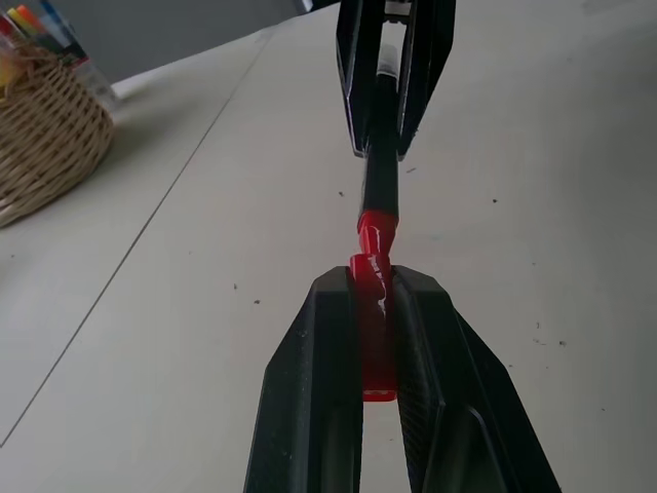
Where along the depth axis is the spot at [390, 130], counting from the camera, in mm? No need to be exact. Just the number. 126
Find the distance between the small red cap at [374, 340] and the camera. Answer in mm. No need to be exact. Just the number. 84
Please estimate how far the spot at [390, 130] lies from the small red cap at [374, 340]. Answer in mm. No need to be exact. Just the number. 71
